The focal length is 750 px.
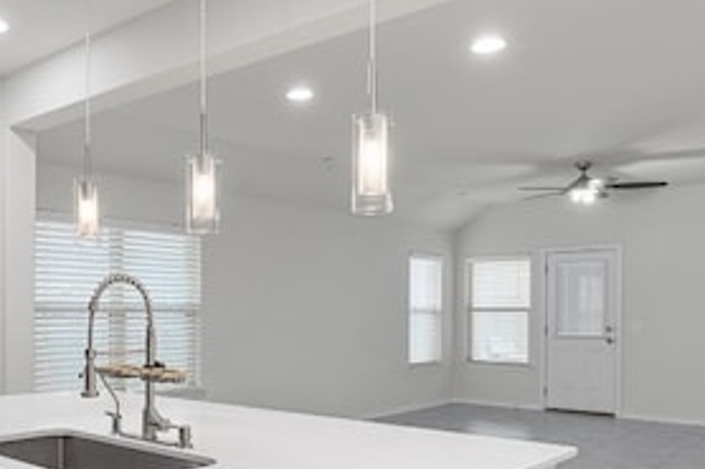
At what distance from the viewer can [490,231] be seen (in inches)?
422

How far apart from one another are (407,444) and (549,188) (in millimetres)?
7657

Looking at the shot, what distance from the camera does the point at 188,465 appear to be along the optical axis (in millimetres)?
2052

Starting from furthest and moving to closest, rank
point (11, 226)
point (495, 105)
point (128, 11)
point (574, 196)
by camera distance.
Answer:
1. point (574, 196)
2. point (495, 105)
3. point (11, 226)
4. point (128, 11)

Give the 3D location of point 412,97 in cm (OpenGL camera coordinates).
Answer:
(35, 91, -548)

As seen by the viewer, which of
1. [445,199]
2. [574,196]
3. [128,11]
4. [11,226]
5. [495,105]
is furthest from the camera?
[445,199]

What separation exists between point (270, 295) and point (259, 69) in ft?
11.2

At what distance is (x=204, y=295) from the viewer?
6.83 metres

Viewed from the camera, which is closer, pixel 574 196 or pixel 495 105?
pixel 495 105

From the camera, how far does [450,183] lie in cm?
858

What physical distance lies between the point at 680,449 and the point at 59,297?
5.76 metres

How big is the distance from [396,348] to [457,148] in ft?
11.1

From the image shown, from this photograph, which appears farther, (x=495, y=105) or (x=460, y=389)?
(x=460, y=389)

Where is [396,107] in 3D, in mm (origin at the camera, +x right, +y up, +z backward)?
(264, 881, -5706)

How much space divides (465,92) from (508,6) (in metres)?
1.37

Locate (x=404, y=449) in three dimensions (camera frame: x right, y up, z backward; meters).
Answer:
(0.14, -0.62, -2.20)

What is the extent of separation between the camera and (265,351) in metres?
7.54

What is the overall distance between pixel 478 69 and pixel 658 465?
3.84 m

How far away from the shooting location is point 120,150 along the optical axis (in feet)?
18.8

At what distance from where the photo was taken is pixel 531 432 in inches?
326

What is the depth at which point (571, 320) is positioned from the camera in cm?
1001

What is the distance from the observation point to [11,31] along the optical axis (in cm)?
376

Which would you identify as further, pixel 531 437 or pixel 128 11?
pixel 531 437
